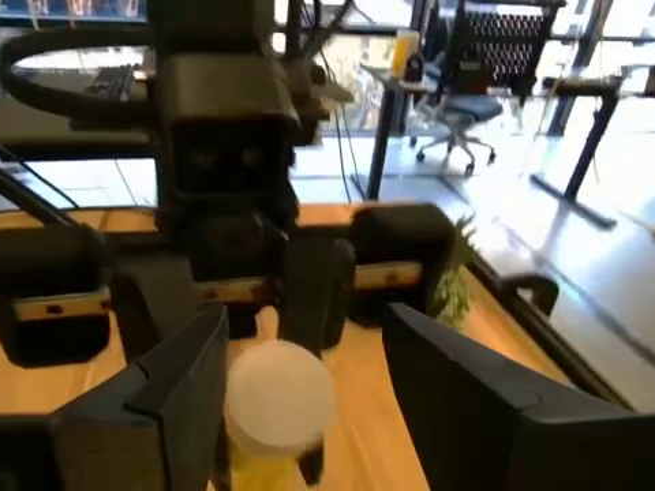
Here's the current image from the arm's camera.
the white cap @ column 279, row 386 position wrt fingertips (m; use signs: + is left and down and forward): (0.01, 0.02, 0.00)
